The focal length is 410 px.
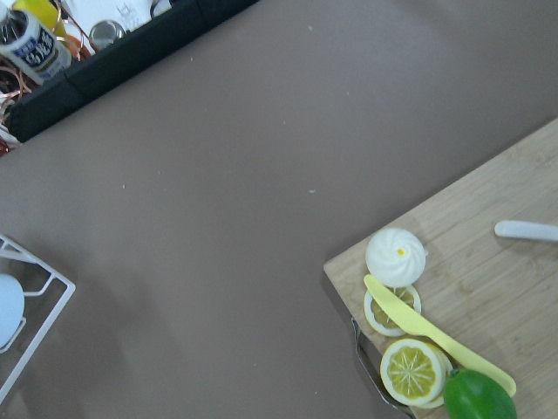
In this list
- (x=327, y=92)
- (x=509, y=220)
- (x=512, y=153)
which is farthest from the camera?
(x=327, y=92)

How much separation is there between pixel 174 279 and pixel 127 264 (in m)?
0.064

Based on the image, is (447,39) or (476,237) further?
(447,39)

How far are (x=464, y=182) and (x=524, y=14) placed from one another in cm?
27.5

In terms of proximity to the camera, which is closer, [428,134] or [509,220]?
[509,220]

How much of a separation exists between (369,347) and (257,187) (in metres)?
0.227

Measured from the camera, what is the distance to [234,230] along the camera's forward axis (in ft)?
1.622

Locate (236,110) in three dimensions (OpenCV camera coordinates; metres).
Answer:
(-0.057, -0.136, 0.543)

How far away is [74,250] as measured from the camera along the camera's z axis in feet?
1.670

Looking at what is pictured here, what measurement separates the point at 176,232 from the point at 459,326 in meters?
0.332

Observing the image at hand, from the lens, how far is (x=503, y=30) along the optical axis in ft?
1.754

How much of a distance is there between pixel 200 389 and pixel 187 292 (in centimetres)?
10.7

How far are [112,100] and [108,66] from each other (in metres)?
0.047

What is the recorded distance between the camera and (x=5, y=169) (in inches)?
21.78

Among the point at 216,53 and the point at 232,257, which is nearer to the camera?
the point at 232,257

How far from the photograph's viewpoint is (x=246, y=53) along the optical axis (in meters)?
0.566

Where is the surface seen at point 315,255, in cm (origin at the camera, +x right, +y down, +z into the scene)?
(4.2, 5.1, 47.4)

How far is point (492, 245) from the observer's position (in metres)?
0.421

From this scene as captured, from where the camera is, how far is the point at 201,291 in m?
0.476

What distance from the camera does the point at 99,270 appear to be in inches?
19.61

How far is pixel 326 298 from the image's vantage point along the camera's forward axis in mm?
456

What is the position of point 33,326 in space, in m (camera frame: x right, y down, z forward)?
(-0.295, 0.137, 0.485)

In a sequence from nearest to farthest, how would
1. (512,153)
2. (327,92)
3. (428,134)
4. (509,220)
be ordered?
(509,220)
(512,153)
(428,134)
(327,92)
